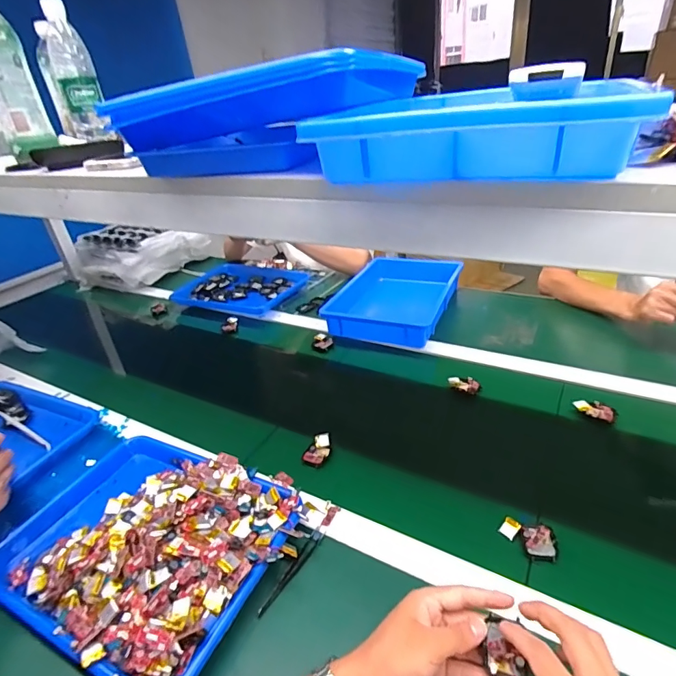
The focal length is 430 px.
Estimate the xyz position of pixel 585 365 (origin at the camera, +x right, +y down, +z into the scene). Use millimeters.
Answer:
(592, 65, 1007)

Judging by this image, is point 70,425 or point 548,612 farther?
point 70,425

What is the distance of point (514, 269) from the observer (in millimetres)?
2349

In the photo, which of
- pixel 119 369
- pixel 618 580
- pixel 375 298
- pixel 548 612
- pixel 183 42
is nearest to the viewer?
pixel 548 612

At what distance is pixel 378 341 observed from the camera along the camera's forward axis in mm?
867

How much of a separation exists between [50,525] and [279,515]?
1.040 ft

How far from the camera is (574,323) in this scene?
994mm

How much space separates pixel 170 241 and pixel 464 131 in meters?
1.174

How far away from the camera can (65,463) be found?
698 millimetres

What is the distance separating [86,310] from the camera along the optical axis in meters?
1.393

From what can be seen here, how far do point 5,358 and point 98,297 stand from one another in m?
0.356

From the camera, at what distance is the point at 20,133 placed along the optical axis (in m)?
0.608

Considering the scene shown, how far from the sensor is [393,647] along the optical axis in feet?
1.161

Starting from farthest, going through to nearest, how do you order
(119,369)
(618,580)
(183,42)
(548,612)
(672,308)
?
1. (183,42)
2. (119,369)
3. (672,308)
4. (618,580)
5. (548,612)

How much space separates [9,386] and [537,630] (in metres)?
0.965

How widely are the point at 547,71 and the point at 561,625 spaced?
41.9 cm

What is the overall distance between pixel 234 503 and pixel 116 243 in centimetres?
101.1

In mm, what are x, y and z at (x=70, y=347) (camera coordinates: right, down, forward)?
(-859, 30, 1408)

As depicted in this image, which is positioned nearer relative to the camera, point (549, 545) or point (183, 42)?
point (549, 545)

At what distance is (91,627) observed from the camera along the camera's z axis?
16.95 inches

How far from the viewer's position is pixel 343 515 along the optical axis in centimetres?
55.1

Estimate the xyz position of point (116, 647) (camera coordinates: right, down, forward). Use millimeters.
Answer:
(-210, 295, 414)

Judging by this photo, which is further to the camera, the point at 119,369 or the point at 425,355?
the point at 119,369
